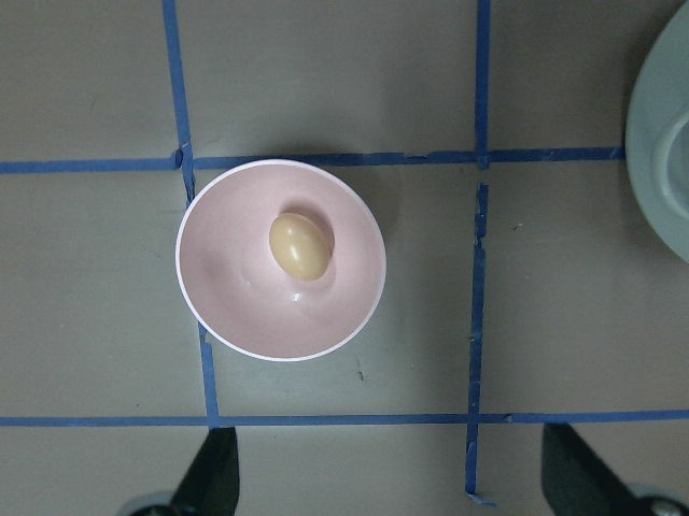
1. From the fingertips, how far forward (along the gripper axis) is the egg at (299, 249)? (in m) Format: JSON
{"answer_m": 0.232}
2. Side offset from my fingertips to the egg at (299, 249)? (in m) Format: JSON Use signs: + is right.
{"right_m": -0.051}
